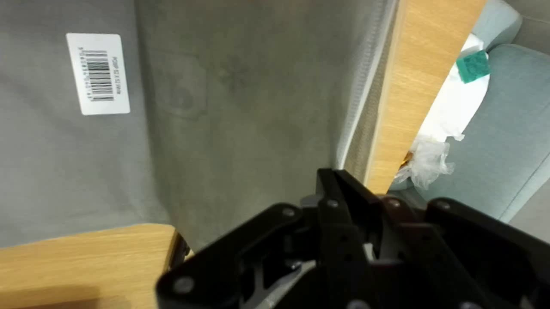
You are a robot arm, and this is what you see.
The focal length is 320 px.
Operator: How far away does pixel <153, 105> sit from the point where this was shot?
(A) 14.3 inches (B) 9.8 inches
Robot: (B)
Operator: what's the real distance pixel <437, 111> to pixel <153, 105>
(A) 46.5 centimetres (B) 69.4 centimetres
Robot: (B)
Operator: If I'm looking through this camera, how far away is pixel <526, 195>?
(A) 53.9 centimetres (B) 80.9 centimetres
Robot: (B)
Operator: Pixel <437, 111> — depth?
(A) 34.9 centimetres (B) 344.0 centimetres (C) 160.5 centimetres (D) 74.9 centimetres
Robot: (D)
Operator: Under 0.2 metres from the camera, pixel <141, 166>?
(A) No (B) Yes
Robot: (A)
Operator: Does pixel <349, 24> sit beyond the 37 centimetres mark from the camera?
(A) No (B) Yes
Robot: (A)
